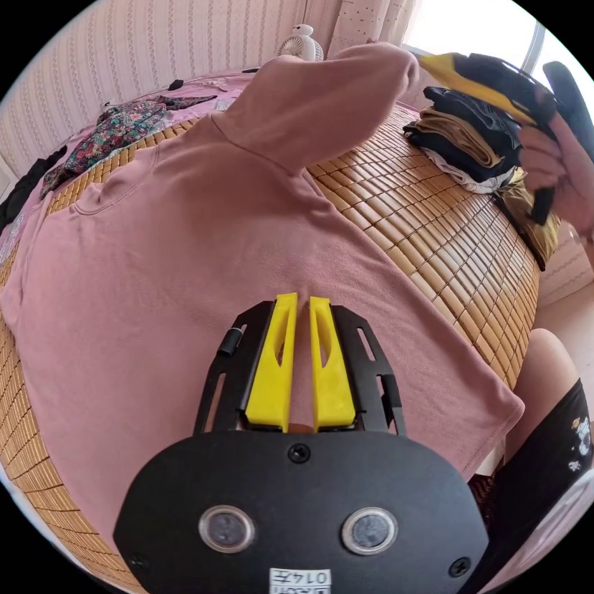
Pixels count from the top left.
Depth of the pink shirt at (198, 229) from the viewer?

19.1 cm

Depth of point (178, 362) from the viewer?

13.7 cm

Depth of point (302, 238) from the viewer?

19.3 cm

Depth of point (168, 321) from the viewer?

15.0 cm

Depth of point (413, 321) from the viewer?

16.3 cm

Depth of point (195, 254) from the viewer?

17.8 cm

